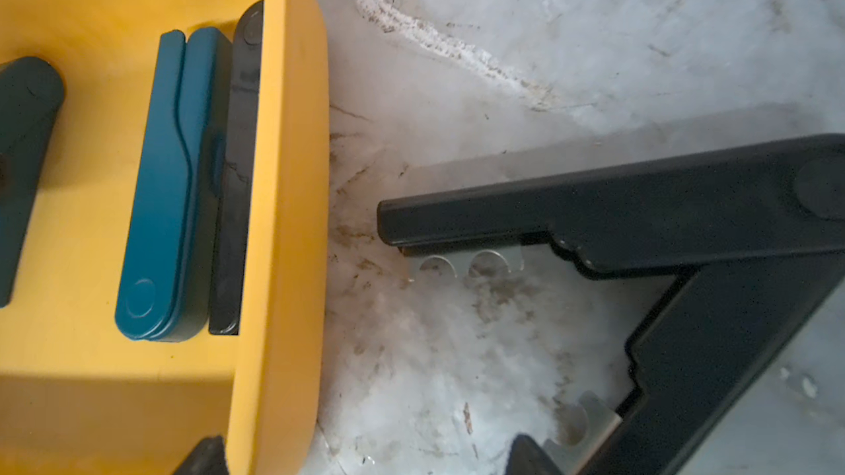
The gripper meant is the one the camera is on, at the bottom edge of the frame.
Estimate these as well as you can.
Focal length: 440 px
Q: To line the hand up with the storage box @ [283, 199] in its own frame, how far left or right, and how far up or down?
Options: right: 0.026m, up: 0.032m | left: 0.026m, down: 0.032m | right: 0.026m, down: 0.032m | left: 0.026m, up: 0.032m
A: left: 0.026m, up: 0.032m
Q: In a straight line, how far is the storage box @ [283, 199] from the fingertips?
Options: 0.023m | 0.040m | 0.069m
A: 0.069m
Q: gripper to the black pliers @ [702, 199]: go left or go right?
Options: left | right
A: right
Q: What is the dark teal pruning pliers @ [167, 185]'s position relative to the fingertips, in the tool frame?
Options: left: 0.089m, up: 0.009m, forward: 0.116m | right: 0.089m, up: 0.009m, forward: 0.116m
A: left: 0.089m, up: 0.009m, forward: 0.116m
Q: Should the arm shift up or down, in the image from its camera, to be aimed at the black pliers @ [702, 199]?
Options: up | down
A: up
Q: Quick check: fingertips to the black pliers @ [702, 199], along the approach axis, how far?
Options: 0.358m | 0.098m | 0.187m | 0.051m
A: 0.051m
